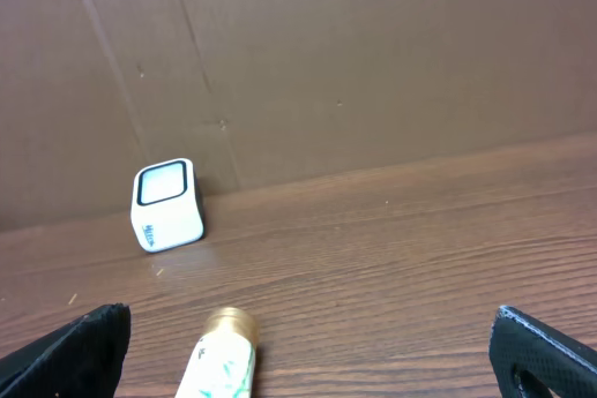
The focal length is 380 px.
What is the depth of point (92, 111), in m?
0.62
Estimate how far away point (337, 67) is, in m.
0.58
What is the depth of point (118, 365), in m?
0.09
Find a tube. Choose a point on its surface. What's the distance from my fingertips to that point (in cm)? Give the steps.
Where the fingertips would meet: at (306, 326), depth ~ 9.5 cm
Tube: at (219, 373), depth ~ 26.5 cm
Ahead = object depth - fingertip depth = 26.5 - 9.5 = 17.0 cm
Right of the fingertips ~ -6.2 cm
Down from the fingertips ~ 9.6 cm
Straight-line distance = sqrt(ahead**2 + right**2 + down**2) = sqrt(17.0**2 + (-6.2)**2 + 9.6**2) = 20.5 cm
